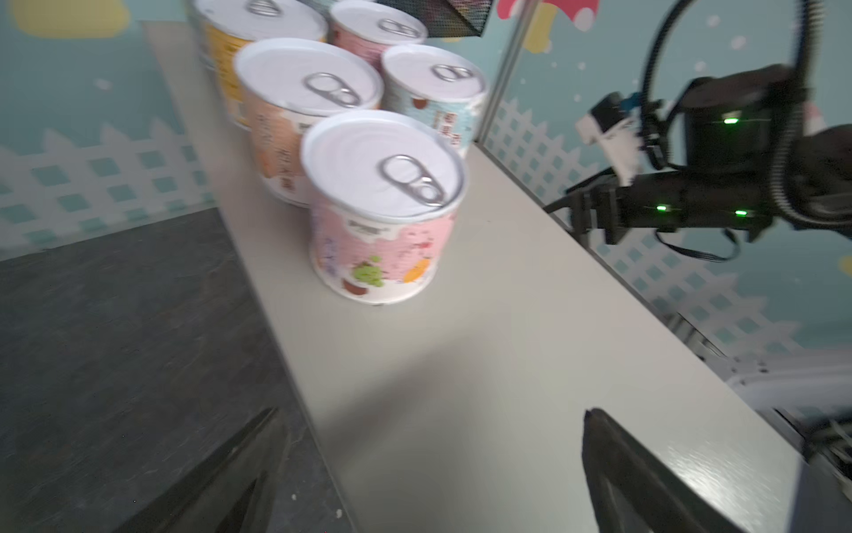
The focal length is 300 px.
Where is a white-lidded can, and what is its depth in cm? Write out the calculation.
Position in the image: (386, 173)
Edges: (311, 212), (461, 200)
Size in pixels = sqrt((461 - 311)^2 + (212 - 200)^2) = 150 px
True size: about 6.5 cm
Depth = focal length * true size / size in pixels = 300 * 6.5 / 150 = 13.0 cm
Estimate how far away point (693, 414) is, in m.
0.168
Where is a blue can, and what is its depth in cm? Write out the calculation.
Position in the image: (436, 87)
Edges: (382, 58), (480, 117)
Size in pixels = sqrt((480 - 382)^2 + (117 - 58)^2) = 114 px
True size: about 7.5 cm
Depth = focal length * true size / size in pixels = 300 * 7.5 / 114 = 19.7 cm
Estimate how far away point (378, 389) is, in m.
0.136
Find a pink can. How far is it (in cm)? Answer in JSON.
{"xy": [371, 26], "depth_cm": 22.7}
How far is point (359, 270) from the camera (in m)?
0.139
